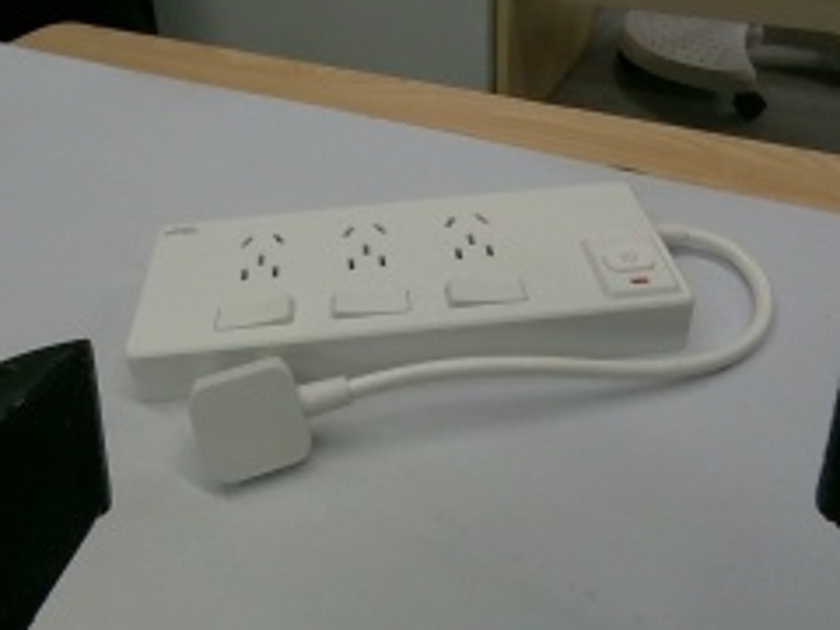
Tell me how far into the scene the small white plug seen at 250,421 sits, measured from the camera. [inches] around 9.9 inches
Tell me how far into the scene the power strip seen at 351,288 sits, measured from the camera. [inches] around 11.8 inches
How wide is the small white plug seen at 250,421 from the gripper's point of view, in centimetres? around 3.5 centimetres
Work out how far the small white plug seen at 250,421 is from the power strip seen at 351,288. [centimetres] around 7.3 centimetres
